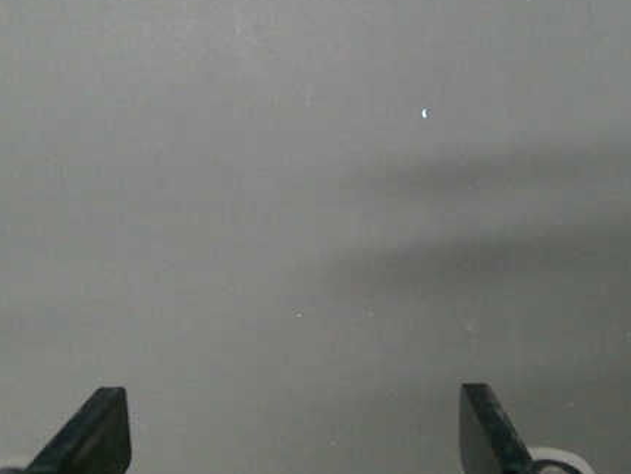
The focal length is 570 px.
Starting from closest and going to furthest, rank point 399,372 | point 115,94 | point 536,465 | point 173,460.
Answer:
point 536,465 < point 115,94 < point 399,372 < point 173,460

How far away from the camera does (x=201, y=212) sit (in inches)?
20.58

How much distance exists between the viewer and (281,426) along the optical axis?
58.9 cm

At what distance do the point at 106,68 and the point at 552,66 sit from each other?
37.9 cm

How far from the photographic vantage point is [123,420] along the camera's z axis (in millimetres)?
152

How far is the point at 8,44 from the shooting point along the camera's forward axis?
0.49 metres

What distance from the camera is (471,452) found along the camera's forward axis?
0.14m

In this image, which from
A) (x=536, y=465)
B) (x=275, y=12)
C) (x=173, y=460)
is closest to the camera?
(x=536, y=465)

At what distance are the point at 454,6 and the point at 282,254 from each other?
0.26 meters

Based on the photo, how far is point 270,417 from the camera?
0.59 m

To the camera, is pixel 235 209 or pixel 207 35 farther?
pixel 235 209

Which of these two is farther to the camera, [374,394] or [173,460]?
[173,460]

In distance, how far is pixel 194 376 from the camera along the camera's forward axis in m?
0.58

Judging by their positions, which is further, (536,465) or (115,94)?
(115,94)

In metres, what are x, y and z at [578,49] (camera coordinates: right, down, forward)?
(0.217, -0.154, 0.451)

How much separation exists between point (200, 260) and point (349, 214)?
0.483 ft

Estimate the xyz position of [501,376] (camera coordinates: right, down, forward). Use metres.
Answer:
(0.180, 0.134, 0.552)

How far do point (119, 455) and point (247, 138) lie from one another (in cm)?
37.5

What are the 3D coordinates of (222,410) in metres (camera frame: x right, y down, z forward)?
(-0.094, 0.175, 0.589)

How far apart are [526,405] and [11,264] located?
20.43 inches

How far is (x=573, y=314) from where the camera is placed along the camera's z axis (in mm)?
526

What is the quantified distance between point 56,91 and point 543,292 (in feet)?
1.55

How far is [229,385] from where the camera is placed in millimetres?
579
